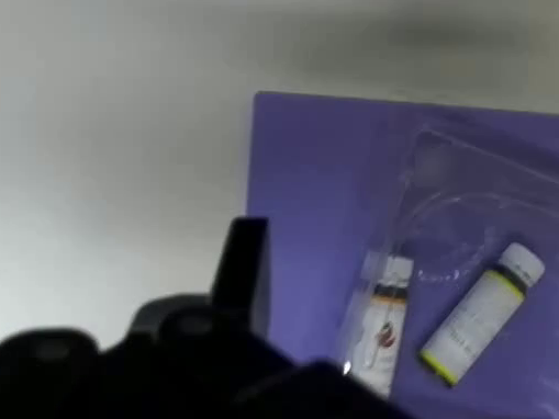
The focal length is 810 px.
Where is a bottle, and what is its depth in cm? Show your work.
Pixel: (489, 305)
Edges: (434, 372), (530, 251)
Apparent size = sqrt((530 - 434)^2 + (372 - 251)^2) = 154 px
Physical size ≈ 8.2 cm
Depth = focal length * physical size / apparent size = 810 * 8.2 / 154 = 43.1 cm
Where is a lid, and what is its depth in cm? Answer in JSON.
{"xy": [523, 263], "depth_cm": 42.9}
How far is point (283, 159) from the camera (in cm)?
39.6
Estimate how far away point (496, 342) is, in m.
0.432
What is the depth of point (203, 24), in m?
0.382
